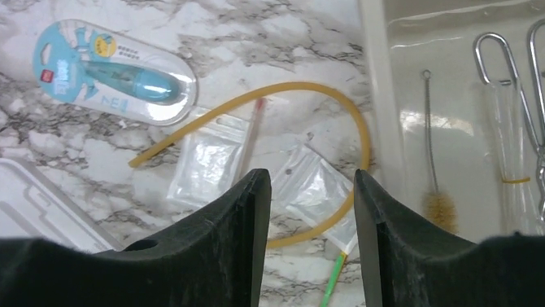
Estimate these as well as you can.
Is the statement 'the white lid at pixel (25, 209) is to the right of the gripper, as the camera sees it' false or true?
false
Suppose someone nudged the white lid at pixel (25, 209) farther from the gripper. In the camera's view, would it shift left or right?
left
